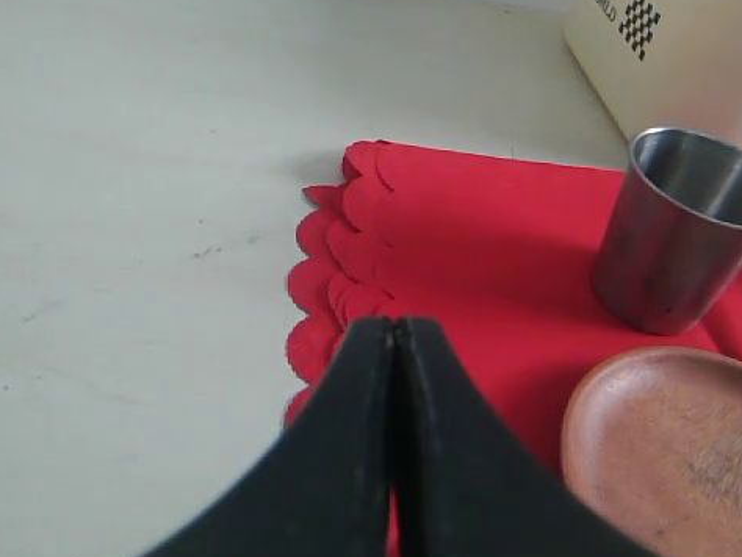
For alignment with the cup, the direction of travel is right.
